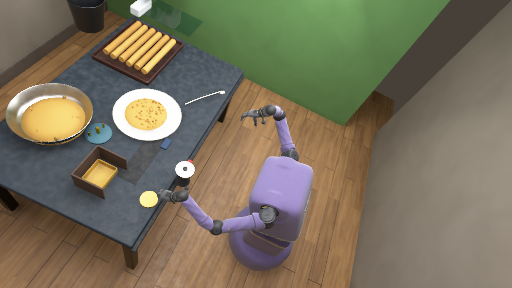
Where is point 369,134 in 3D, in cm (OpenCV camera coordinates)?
(145.5, -12.2, 403.3)

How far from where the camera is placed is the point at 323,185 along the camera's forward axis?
11.119 feet

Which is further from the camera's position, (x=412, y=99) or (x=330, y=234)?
(x=412, y=99)

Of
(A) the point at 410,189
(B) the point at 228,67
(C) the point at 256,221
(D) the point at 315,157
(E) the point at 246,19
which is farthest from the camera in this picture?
(D) the point at 315,157

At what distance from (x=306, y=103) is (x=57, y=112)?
2684 millimetres

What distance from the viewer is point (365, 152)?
151.08 inches

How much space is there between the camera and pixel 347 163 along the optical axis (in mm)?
3658

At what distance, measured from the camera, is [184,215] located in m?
2.784

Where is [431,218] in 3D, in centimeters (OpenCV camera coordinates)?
(123.8, 52.5, 221.9)

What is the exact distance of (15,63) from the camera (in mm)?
3004

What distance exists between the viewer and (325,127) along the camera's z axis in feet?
12.725

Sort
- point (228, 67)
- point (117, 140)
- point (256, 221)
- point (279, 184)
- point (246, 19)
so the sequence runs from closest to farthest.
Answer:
point (256, 221) < point (279, 184) < point (117, 140) < point (228, 67) < point (246, 19)

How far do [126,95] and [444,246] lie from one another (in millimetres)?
2417

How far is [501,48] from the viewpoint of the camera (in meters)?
2.368

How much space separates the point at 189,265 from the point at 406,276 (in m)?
1.636

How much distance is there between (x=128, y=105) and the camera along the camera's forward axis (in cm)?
232.6

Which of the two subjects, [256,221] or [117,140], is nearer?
[256,221]

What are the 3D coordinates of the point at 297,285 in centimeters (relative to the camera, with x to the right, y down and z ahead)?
(36.0, 122.7, 272.8)

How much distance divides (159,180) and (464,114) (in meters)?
2.320

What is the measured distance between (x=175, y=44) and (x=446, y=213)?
2528mm

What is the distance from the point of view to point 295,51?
342.4 centimetres

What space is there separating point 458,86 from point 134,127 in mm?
2661

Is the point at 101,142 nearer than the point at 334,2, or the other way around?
the point at 101,142
